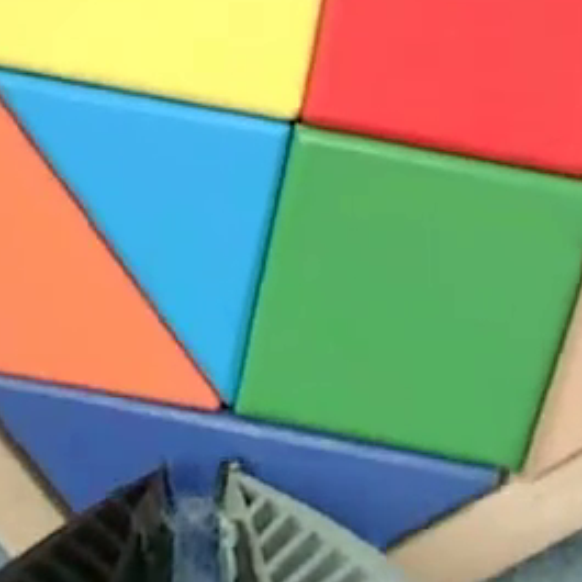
Pick the nearer of the red triangle at <580, 3> and the dark blue triangle at <249, 462>. Answer in JSON.

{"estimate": "red triangle"}

